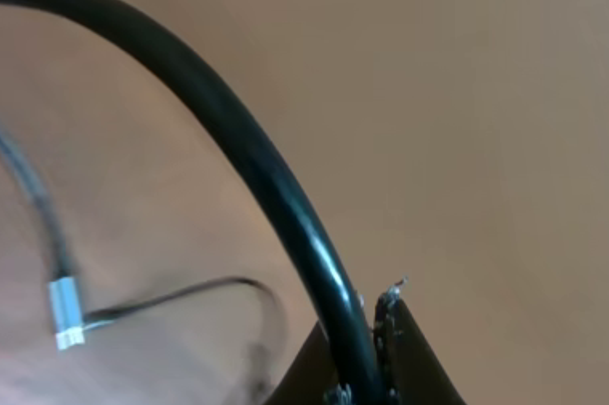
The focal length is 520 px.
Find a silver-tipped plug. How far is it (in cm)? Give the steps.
Pixel: (64, 303)
Edge pixels: (62, 278), (71, 344)
Span in the image = sqrt((71 - 62)^2 + (344 - 278)^2) = 67 px
Physical span ≈ 4.9 cm
Distance from the camera = focal length * physical span / span in the image = 520 * 4.9 / 67 = 38.0 cm
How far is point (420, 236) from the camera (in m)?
0.516
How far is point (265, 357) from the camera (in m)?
0.494
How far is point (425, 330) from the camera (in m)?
0.589
